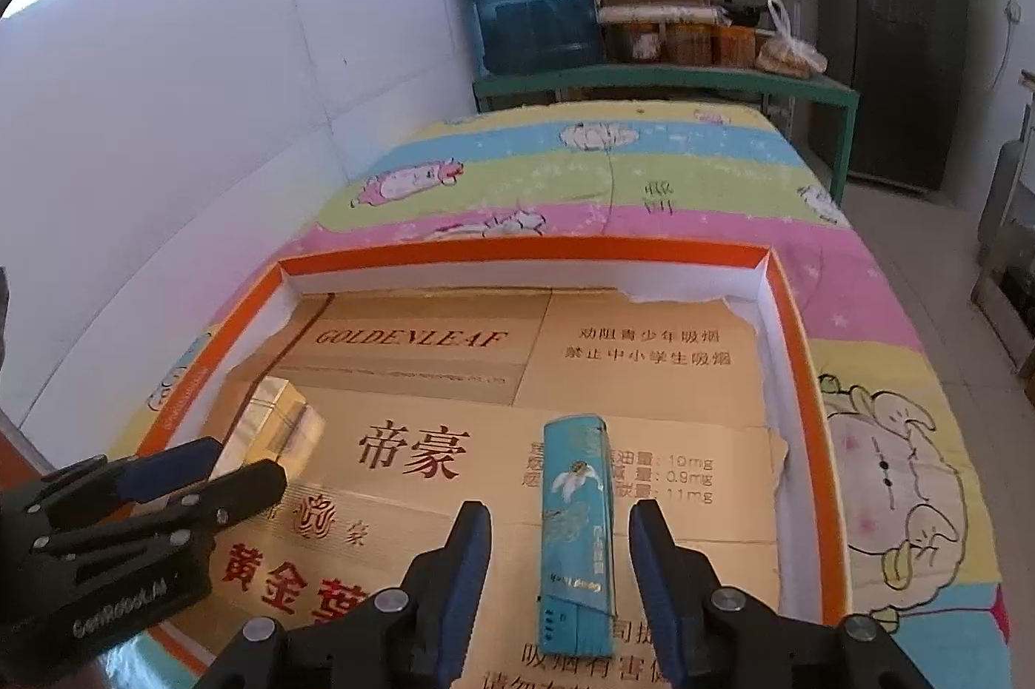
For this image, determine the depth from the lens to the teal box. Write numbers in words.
Five inches
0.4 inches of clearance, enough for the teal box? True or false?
False
